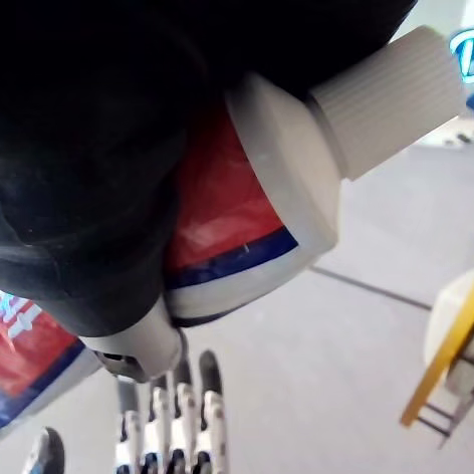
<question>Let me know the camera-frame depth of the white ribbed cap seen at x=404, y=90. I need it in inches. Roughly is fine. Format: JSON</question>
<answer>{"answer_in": 3}</answer>
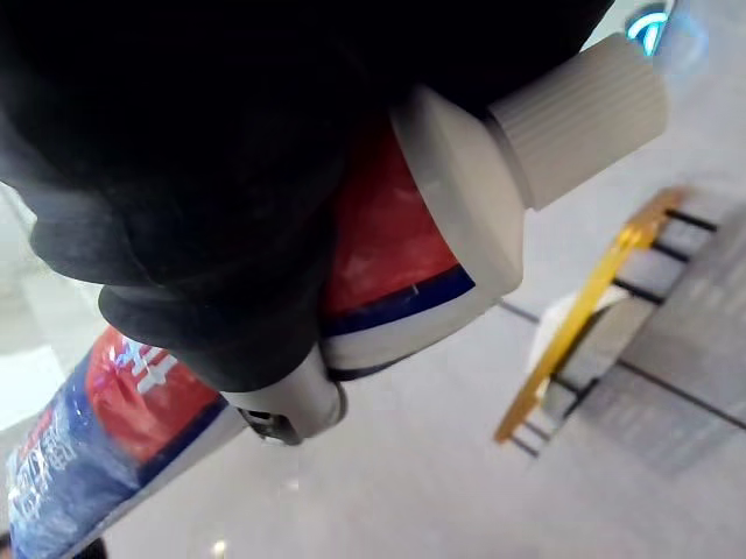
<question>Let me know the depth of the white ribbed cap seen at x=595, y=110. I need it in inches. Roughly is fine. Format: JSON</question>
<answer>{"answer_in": 3}</answer>
